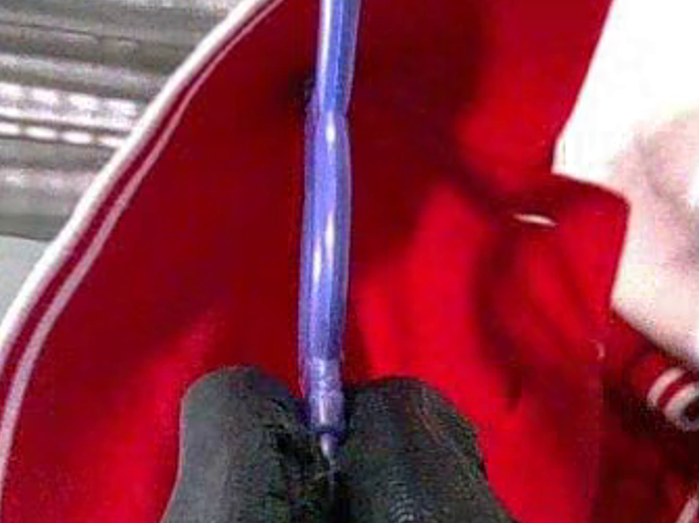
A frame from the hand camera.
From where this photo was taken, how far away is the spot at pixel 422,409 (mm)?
82 millimetres, roughly.
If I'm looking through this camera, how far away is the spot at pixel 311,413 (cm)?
It's roughly 8.4 centimetres from the lens.
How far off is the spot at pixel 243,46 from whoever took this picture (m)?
That's 0.127 metres.
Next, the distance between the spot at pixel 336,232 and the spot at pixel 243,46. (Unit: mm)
Somewhere around 41 millimetres.
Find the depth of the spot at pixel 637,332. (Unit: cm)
Close to 24.2 centimetres.
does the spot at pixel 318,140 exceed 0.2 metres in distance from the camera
no
